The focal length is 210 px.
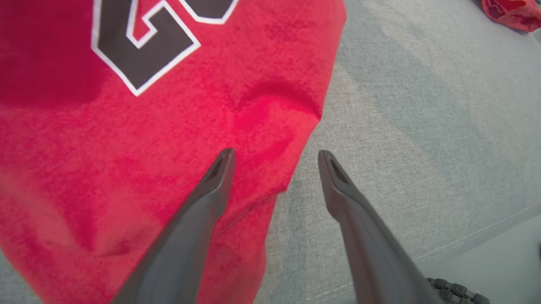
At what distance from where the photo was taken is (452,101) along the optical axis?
0.618ft

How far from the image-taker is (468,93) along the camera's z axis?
20.0 cm

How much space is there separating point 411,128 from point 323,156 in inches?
4.54

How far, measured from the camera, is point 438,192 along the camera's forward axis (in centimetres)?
15.9

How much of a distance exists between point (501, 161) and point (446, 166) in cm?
8.1

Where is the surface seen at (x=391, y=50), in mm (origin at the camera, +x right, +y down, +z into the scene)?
(111, -88, 188)

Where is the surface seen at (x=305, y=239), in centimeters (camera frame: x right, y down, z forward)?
(2.1, 5.8, 12.5)

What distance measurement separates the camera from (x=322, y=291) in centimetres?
12.3

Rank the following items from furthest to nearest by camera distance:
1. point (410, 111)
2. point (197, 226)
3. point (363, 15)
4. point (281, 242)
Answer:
1. point (363, 15)
2. point (410, 111)
3. point (281, 242)
4. point (197, 226)

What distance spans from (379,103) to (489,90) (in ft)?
0.529

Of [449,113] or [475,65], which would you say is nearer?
[449,113]

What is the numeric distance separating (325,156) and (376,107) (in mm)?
95

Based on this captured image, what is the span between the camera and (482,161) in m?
0.180

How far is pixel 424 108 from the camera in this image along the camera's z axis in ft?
0.577

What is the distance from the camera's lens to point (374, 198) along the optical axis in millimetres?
143

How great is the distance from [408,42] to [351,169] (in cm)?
15.5

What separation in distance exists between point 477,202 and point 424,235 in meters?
0.069

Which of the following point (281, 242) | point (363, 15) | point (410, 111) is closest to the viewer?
point (281, 242)

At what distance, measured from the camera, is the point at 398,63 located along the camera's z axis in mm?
184

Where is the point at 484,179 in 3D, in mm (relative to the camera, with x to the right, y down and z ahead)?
(191, 31, 176)

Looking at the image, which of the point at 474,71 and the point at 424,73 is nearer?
the point at 424,73

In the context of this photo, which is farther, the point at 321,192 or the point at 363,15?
the point at 363,15

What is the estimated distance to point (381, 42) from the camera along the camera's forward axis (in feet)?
0.618
